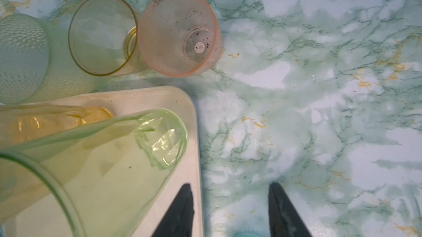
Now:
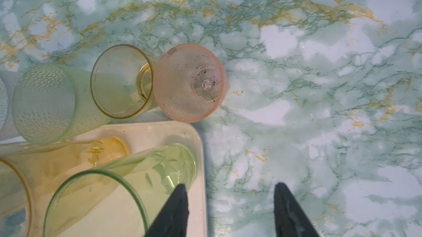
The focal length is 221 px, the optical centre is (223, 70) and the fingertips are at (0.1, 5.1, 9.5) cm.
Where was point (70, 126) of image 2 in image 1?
[45, 83]
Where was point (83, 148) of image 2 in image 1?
[61, 111]
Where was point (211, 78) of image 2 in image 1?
[204, 40]
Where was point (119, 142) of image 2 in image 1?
[105, 111]
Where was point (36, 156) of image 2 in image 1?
[3, 111]
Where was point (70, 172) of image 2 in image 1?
[43, 132]
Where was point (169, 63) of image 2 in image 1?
[156, 15]
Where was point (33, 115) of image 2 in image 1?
[3, 73]
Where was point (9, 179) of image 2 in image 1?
out of view
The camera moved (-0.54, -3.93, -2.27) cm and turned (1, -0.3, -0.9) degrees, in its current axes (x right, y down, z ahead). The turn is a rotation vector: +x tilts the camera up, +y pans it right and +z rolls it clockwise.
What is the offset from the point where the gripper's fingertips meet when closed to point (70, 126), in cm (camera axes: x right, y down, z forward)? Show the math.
Match in image 1: (45, 83)
Lens distortion: small, but non-square pixels can throw off triangulation
Depth ~ 21.7 cm
Right of the camera ~ -15.1 cm
Down from the camera ~ 5.1 cm
From the fingertips = (right, down, depth) - fingertips = (-15.1, 5.1, 21.7) - (0.1, 5.1, 9.5) = (-15.2, 0.0, 12.2) cm
Between the fingers? no
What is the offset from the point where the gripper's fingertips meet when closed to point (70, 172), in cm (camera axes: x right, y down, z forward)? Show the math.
Match in image 1: (43, 132)
Lens distortion: small, but non-square pixels can throw off triangulation
Depth ~ 20.5 cm
Right of the camera ~ -14.4 cm
Down from the camera ~ 8.8 cm
From the fingertips = (right, down, depth) - fingertips = (-14.4, 8.8, 20.5) - (0.1, 5.1, 9.5) = (-14.5, 3.7, 11.0) cm
Between the fingers? no
